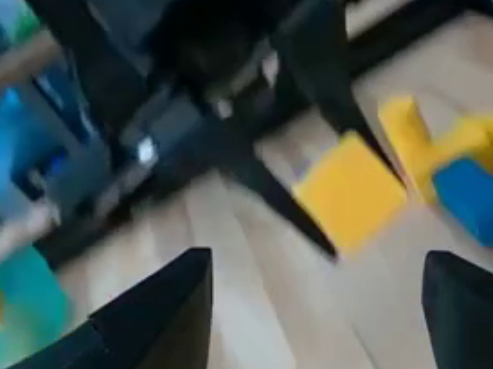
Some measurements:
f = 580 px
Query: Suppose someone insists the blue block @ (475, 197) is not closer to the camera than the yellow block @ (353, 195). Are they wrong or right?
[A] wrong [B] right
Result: [B]
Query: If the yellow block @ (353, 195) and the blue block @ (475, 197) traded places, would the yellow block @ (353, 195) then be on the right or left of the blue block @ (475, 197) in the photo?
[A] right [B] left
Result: [A]
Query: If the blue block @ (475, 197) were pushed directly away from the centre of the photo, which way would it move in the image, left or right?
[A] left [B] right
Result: [B]
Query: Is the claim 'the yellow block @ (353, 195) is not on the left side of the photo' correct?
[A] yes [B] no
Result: [A]
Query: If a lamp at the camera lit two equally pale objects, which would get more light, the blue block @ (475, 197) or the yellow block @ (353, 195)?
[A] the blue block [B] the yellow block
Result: [B]
